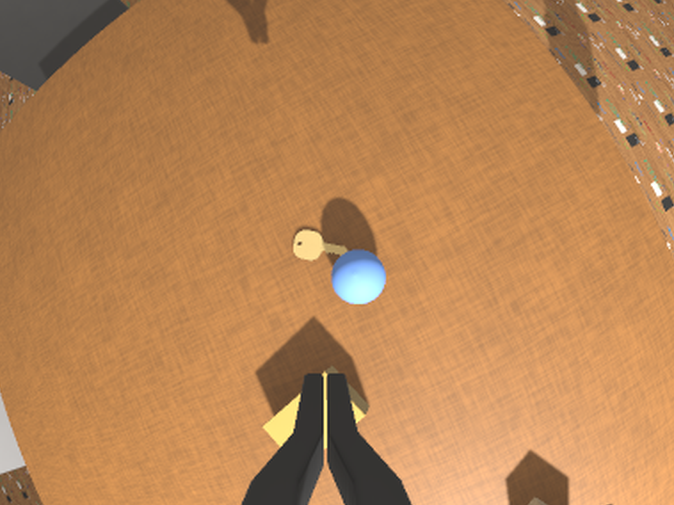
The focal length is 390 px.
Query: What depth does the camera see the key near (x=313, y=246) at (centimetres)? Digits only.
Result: 31.4
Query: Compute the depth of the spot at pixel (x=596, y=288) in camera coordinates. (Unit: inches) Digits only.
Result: 10.6
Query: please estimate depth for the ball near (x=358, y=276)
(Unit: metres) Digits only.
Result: 0.266
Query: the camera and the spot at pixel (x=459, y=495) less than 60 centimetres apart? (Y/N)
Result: Y
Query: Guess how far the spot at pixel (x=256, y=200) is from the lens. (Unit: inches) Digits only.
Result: 13.1
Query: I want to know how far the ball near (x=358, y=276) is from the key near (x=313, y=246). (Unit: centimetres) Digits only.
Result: 6.2
